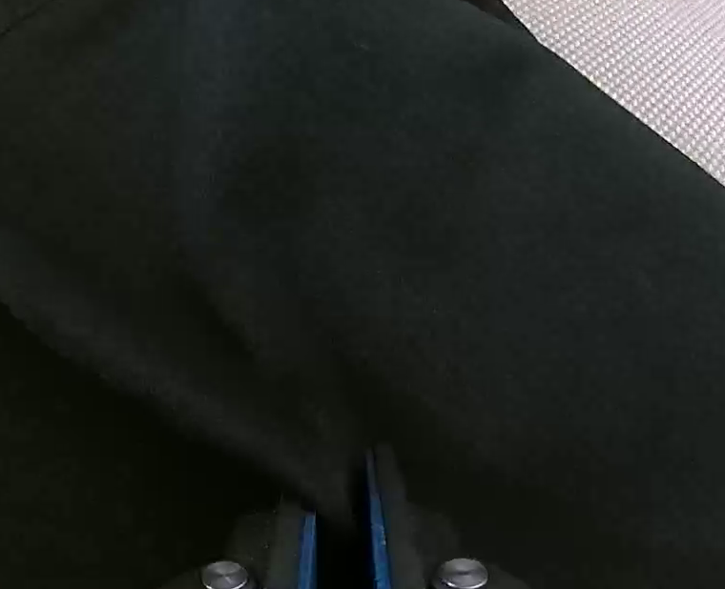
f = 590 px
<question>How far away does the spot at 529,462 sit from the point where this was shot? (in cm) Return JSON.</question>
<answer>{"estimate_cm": 11.8}</answer>
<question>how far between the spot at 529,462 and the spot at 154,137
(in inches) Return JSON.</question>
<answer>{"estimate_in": 4.7}</answer>
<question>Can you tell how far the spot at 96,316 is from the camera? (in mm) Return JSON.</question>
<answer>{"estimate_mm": 127}</answer>
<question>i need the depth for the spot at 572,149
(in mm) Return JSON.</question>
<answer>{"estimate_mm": 143}</answer>
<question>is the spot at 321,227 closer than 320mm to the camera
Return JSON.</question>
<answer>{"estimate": true}</answer>
